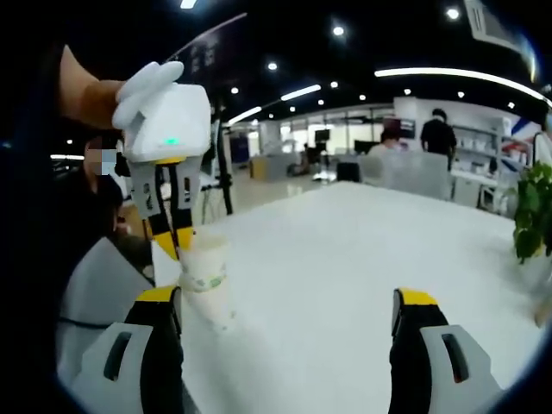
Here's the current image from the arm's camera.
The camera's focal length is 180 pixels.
Depth-wise, pixel [325, 134] exceeds pixel [162, 294] by 442 centimetres.
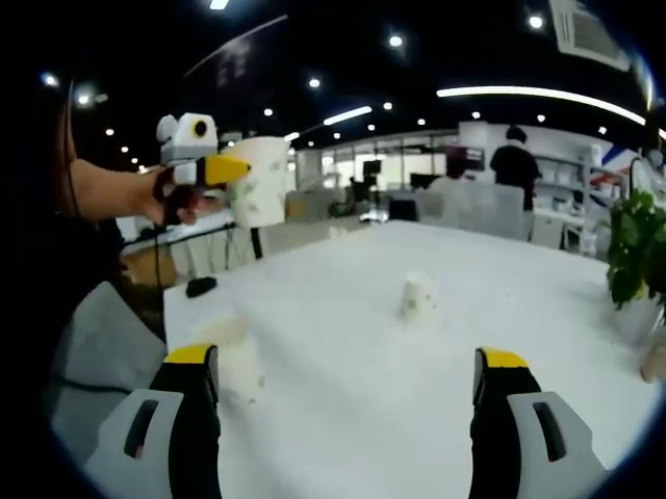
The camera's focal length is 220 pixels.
Depth-wise, pixel [296, 221] exceeds pixel [249, 294] by 525 centimetres.
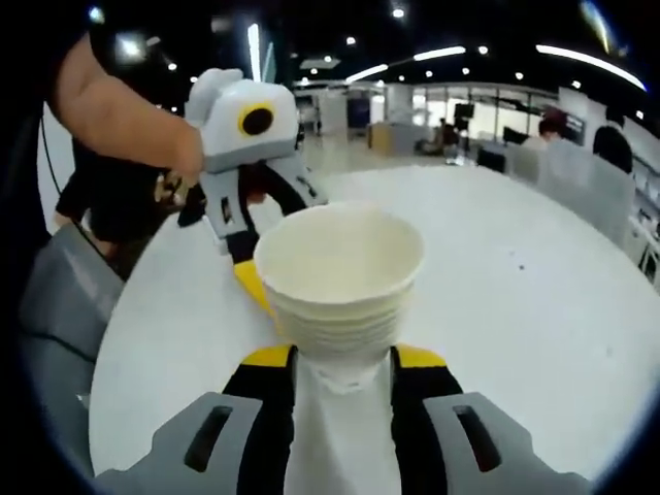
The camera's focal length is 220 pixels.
Depth-wise, pixel [222, 348] exceeds pixel [210, 382] by 3 centimetres.
